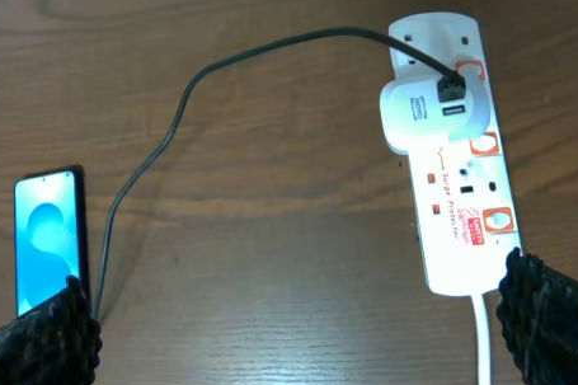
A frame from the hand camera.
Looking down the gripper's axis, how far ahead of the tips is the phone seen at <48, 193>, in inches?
10.6 in along the approach axis.
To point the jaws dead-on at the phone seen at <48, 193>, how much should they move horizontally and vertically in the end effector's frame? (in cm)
Shift 22.6 cm left and 12.1 cm down.
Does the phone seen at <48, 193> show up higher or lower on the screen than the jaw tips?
The phone seen at <48, 193> is higher in the image.
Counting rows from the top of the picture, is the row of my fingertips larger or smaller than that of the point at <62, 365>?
The row number is smaller for the fingertips.
